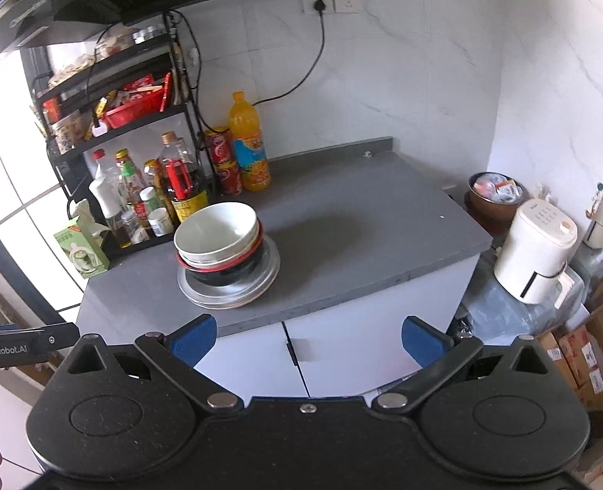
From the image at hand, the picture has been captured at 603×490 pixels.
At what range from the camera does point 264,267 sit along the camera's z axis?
0.52 m

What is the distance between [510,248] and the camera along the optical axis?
0.67 metres

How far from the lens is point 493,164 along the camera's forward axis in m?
1.04

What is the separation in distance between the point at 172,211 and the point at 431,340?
0.72 m

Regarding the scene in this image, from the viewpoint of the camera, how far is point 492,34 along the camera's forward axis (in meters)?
0.68

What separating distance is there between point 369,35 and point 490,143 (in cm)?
73.8

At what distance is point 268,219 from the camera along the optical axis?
702 mm

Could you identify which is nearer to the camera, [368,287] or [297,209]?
[368,287]

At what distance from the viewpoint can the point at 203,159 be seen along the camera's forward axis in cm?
78.7

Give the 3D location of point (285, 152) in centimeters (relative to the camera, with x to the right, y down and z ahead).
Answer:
(-5.0, -28.3, 85.0)

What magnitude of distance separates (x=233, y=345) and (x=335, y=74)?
29.61 inches

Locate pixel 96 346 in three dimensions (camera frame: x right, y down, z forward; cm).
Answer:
(-6.2, 3.0, 6.7)

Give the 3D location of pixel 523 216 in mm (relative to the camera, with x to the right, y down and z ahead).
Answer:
(589, -78, 601)

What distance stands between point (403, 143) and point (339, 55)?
15.43 inches

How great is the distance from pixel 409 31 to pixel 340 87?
308 mm

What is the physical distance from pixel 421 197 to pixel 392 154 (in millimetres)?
261

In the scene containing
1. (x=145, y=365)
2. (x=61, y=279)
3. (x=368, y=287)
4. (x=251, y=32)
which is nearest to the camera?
(x=145, y=365)

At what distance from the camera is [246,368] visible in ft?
2.03

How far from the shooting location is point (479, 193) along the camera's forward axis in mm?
908

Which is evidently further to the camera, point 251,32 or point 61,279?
point 61,279

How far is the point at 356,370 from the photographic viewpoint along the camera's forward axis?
78.8 centimetres

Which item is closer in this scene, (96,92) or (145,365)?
(145,365)

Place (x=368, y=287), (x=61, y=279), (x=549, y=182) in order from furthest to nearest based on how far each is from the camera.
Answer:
(x=61, y=279), (x=549, y=182), (x=368, y=287)
